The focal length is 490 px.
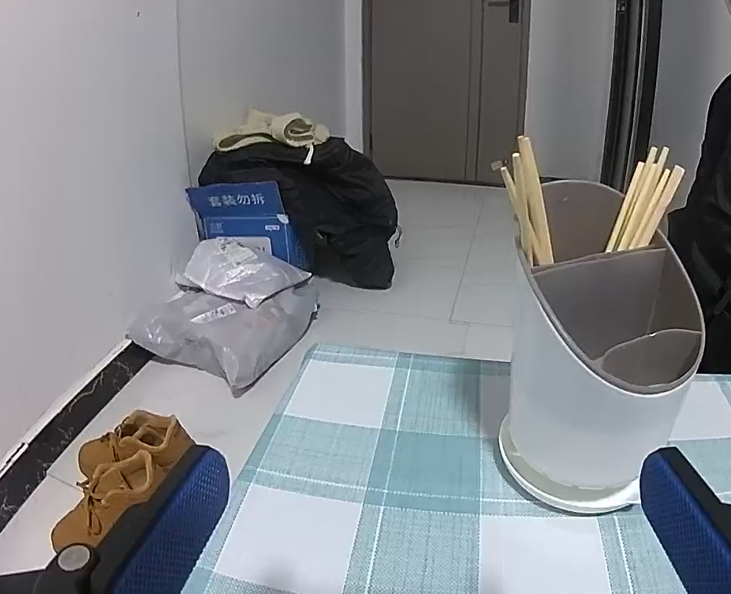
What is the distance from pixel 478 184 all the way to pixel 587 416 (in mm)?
2449

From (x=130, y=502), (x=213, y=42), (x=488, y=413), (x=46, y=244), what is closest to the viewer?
(x=488, y=413)

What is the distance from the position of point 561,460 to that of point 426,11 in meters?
2.482

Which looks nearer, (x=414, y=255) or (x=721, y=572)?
(x=721, y=572)

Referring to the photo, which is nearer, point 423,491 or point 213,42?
point 423,491

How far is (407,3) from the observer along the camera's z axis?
2.177 metres

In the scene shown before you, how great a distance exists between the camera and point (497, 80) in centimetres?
223.1

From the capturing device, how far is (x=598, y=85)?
6.737ft

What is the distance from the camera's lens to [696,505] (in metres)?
0.070

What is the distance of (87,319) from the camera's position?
0.975 metres

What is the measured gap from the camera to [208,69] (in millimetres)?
1288

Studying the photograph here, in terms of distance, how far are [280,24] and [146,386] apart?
4.535 ft

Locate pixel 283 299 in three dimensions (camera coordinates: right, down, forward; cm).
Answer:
(-20.4, 0.5, 119.5)

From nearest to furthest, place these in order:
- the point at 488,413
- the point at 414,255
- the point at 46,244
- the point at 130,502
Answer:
the point at 488,413 < the point at 130,502 < the point at 46,244 < the point at 414,255

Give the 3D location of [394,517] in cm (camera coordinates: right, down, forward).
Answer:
(1.5, 13.2, 27.0)

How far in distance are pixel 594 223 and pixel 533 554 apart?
202mm

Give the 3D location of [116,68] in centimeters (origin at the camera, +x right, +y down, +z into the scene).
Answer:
(-59.1, -52.4, 92.9)

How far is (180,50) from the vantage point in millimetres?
1137

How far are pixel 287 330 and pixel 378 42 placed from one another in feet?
6.065

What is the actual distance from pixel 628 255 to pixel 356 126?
245.7 cm

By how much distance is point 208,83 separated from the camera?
1.298 metres

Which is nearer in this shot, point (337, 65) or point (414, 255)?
point (414, 255)

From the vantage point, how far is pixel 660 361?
222 mm
